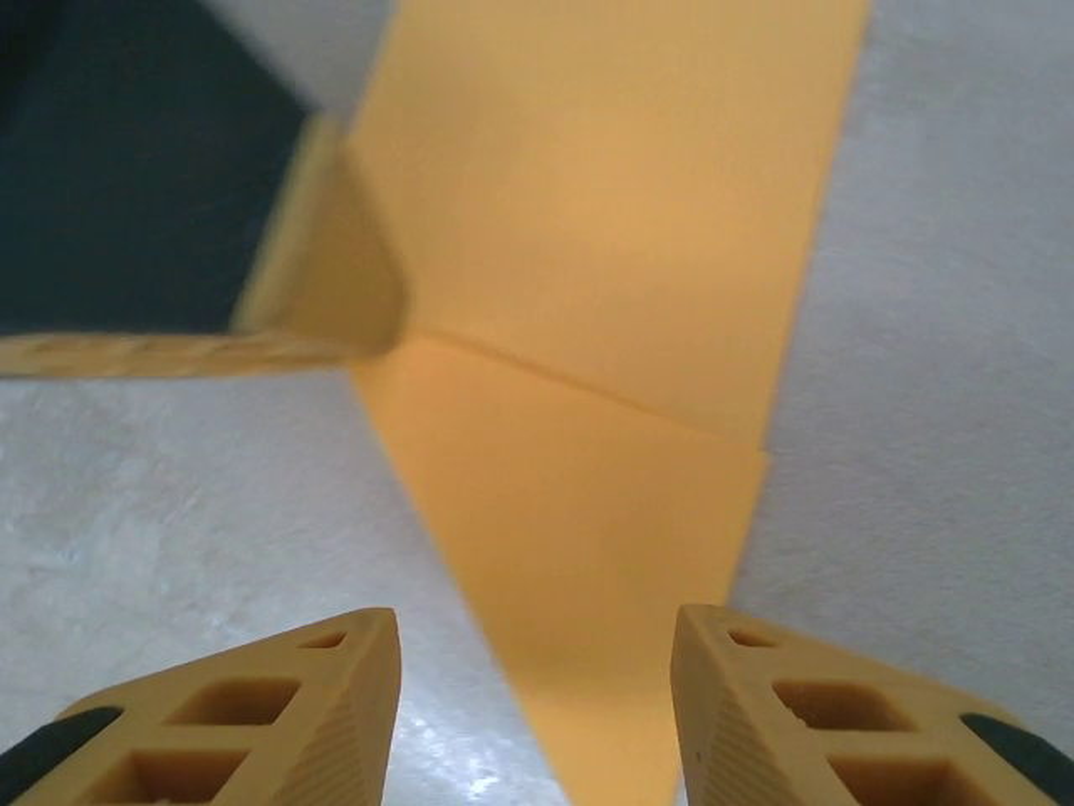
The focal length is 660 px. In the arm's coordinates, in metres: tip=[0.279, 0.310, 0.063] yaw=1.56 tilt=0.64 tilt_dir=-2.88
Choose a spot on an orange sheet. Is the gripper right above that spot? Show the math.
Orange sheet: at (583, 512)
Where the gripper would land: (586, 589)
Error right in the image ≈ 0.000 m
Error up in the image ≈ 0.016 m
Image right, in the arm's axes = (cos(yaw), sin(yaw)) = (cos(1.56), sin(1.56)) = (0.011, 1.000)
Image up, in the arm's axes = (-sin(yaw), cos(yaw)) = (-1.000, 0.011)
Move = error right × image right + error up × image up = 0.000 × (0.011, 1.000) + 0.016 × (-1.000, 0.011) = (-0.016, 0.000) m
Target = tip + move = (0.279, 0.310) + (-0.016, 0.000) = (0.263, 0.310) m
Length of the move = √((-0.016)² + 0.000²) = 0.016 m
Lined up (within 0.02 m)? 0.016 < 0.02, so yes
